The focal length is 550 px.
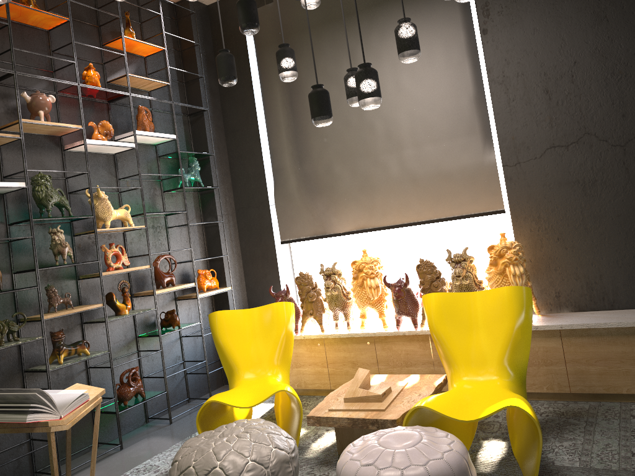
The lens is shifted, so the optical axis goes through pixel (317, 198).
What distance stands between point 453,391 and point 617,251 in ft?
5.64

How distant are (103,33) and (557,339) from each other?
4378 millimetres

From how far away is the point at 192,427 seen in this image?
14.0 ft

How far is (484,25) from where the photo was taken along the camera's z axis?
426 cm

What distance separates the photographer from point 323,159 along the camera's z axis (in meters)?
5.19

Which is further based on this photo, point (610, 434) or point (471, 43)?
point (471, 43)

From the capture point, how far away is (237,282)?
5583mm

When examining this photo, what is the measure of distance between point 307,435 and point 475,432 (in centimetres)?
111

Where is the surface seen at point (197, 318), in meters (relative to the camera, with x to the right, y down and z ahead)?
(-1.15, 1.15, 5.26)

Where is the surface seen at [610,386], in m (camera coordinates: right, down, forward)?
(1.88, 1.21, 3.52)

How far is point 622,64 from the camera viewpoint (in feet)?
12.5

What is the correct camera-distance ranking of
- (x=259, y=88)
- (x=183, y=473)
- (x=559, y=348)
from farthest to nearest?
1. (x=259, y=88)
2. (x=559, y=348)
3. (x=183, y=473)

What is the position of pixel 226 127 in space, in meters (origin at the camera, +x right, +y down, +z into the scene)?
(-0.96, -0.74, 5.77)

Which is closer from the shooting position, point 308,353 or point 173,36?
point 308,353

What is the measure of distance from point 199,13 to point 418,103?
8.45 feet

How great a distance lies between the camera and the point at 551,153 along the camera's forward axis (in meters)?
4.03

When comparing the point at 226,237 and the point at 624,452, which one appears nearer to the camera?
the point at 624,452

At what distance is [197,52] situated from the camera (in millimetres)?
5601

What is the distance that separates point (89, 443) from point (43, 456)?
0.37 m

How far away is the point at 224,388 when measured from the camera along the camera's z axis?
17.5 feet

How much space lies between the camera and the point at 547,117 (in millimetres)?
4043

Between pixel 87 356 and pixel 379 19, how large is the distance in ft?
12.0

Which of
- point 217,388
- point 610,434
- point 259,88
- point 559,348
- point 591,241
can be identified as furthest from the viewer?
point 259,88
